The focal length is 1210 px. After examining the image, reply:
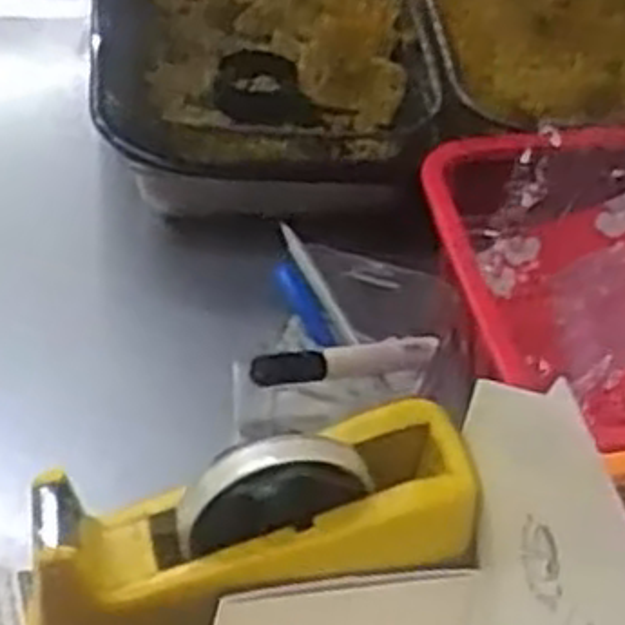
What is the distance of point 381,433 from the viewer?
0.550 meters

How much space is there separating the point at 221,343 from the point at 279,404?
1.272ft

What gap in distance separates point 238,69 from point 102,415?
1.308 ft

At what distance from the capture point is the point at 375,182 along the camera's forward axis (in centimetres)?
73.0

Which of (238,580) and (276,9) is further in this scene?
(276,9)

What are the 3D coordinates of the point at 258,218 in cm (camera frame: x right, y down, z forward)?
(-3.5, -6.0, 77.0)

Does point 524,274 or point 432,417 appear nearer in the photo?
point 432,417

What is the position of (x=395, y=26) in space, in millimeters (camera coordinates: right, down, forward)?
(60, -208, 863)

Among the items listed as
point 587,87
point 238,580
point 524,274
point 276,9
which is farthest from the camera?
point 276,9

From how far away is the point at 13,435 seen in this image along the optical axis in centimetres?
114.3

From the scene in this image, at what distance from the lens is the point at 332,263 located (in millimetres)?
688

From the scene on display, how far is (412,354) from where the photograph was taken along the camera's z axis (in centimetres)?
67.8

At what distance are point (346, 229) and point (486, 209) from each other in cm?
13.1

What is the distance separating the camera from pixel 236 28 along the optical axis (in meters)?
0.909

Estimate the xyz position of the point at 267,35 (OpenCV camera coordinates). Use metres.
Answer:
(-0.034, -0.209, 0.899)

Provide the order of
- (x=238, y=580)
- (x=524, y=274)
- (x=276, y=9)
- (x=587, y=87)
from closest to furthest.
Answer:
(x=238, y=580), (x=524, y=274), (x=587, y=87), (x=276, y=9)

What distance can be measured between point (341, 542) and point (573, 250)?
0.237 m

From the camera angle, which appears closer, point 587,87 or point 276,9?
point 587,87

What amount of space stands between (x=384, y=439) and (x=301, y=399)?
0.317 feet

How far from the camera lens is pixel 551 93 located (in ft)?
2.608

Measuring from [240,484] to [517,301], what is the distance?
0.211m

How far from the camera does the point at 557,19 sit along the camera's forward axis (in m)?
0.851

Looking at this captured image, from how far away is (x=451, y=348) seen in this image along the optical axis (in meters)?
0.691
